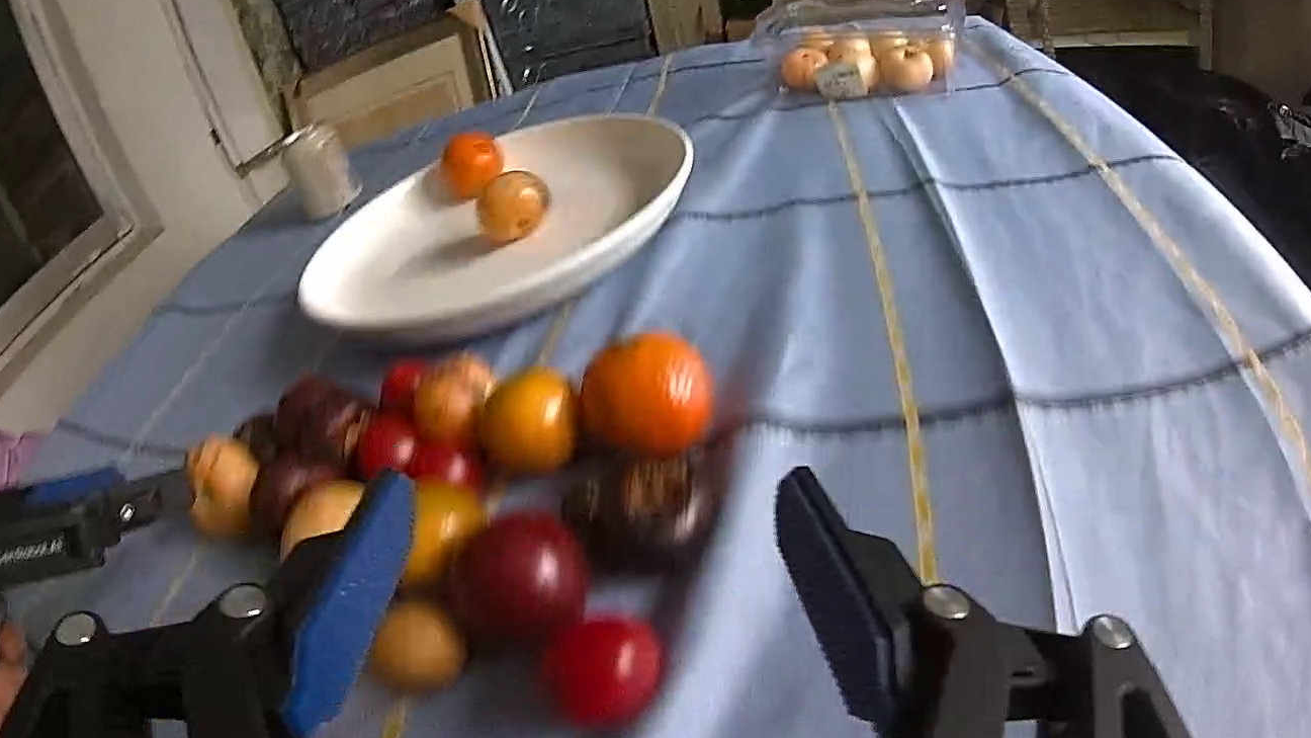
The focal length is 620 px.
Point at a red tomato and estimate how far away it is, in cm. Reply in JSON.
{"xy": [600, 670], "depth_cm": 13.6}
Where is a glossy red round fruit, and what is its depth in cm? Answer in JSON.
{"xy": [521, 579], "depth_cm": 15.6}
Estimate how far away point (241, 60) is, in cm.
143.4
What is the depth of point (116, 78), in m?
1.10
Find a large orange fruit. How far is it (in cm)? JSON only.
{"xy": [644, 391], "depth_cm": 20.3}
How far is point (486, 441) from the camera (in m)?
0.22
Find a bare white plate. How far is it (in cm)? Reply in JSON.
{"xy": [414, 272], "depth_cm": 39.2}
